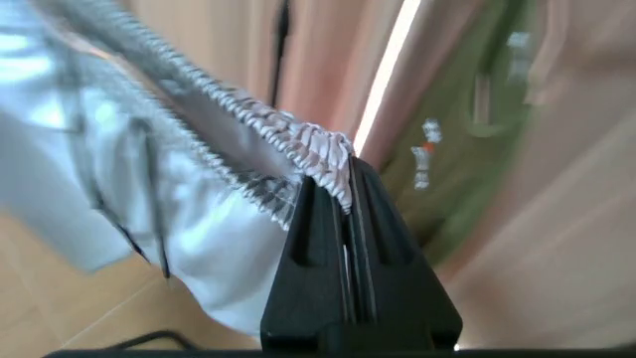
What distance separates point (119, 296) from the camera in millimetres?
964

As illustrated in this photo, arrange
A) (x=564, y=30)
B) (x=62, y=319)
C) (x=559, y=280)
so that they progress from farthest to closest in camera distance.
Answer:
(x=62, y=319), (x=559, y=280), (x=564, y=30)

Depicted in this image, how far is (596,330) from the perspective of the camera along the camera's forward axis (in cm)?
66.0

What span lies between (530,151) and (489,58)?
17.5cm

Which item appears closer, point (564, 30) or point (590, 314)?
point (564, 30)

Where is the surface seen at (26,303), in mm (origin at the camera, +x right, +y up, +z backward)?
(-834, -353, -911)

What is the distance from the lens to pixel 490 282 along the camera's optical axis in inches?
29.30

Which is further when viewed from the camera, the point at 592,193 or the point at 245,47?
the point at 245,47

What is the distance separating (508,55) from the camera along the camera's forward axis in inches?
17.74

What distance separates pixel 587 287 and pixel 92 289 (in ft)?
4.122

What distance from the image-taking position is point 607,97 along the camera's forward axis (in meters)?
0.424

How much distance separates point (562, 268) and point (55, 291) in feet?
4.282

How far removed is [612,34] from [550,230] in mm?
341

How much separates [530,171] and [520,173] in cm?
1.6

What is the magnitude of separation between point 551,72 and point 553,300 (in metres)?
0.503

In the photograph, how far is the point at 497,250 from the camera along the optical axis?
67.9cm

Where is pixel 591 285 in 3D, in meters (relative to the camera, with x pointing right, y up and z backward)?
(0.525, -0.200, -0.605)

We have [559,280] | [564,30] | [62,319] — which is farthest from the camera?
[62,319]

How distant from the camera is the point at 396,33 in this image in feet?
1.928

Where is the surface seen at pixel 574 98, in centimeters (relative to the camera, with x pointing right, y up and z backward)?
(36.3, 11.5, -44.6)

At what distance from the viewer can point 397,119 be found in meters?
0.705

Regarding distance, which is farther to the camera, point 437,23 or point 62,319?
point 62,319

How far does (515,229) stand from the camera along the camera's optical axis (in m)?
0.626
